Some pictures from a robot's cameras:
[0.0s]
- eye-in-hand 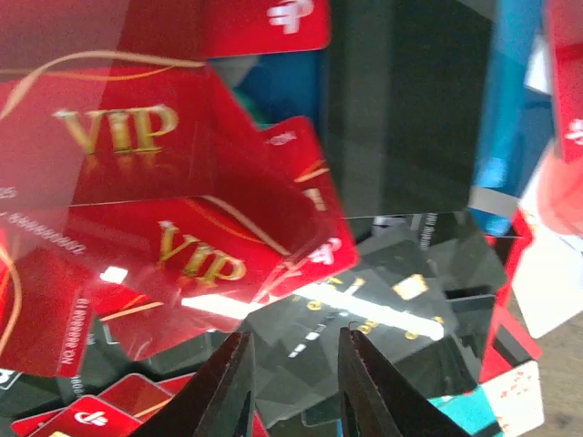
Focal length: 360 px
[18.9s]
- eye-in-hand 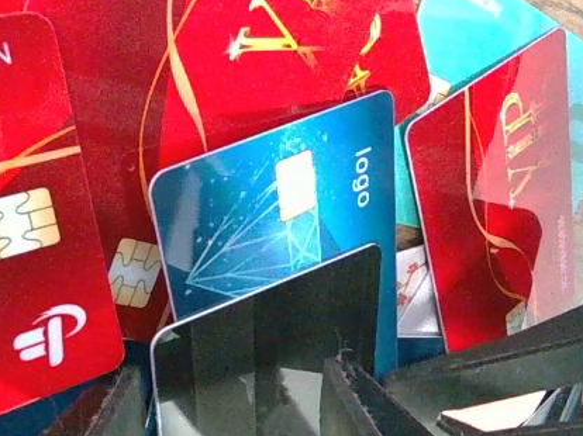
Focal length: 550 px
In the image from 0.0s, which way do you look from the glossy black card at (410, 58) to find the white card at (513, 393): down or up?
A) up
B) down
B) down
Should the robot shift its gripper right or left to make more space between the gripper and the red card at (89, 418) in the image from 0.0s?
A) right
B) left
A) right
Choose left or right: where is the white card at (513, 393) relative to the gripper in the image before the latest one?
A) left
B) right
B) right
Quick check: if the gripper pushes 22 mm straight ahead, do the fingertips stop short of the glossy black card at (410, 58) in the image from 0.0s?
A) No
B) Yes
B) Yes
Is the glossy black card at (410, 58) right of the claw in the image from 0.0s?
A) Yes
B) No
A) Yes
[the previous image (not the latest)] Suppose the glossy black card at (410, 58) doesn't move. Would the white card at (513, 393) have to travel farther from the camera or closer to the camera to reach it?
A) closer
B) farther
A) closer
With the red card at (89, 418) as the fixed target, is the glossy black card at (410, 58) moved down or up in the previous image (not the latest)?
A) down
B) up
A) down
